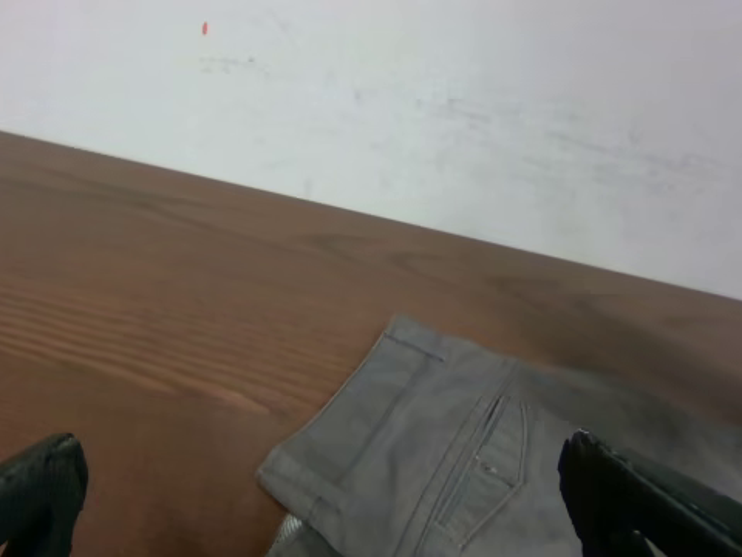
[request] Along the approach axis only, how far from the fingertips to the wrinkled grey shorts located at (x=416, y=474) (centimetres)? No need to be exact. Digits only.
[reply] 15
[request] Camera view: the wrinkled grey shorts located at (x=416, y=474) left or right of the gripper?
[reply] right
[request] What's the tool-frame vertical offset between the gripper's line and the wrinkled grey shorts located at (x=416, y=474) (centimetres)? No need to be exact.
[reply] down: 17
